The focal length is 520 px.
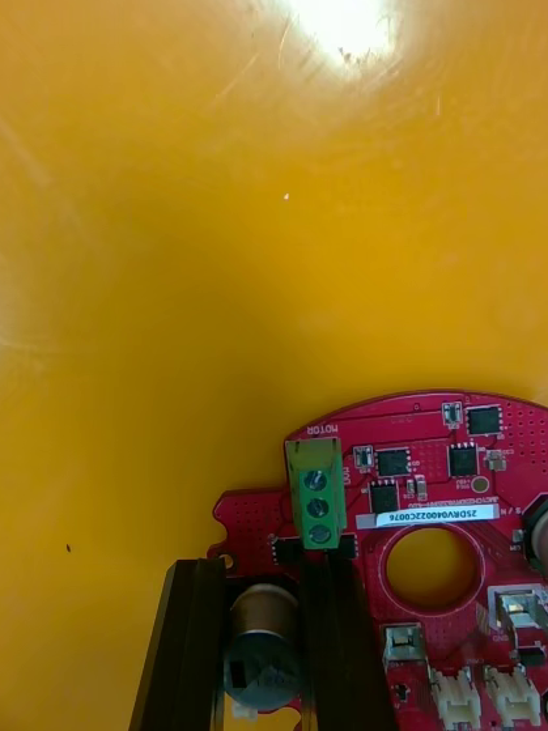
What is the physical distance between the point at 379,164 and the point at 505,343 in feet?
0.137

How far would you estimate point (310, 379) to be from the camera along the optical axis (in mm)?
100

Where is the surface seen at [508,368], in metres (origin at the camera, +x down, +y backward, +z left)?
(0.000, -0.100, -0.045)

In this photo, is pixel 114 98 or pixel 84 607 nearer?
pixel 114 98

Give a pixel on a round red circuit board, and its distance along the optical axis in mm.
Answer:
(434, 555), 111 mm

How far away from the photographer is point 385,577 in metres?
0.108

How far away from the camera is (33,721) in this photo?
0.128 meters

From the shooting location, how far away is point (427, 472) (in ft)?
0.336

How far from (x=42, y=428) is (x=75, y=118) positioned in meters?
0.059

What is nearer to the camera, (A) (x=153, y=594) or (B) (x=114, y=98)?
(B) (x=114, y=98)

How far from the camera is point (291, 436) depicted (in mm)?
102

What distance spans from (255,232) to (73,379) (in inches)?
1.77

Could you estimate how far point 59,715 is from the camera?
12.8 centimetres

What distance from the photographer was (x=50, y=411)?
3.97 inches

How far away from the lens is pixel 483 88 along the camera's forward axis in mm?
83

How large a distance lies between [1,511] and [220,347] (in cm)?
5.9

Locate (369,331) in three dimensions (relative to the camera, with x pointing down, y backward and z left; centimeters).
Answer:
(-0.6, -9.7, -1.8)
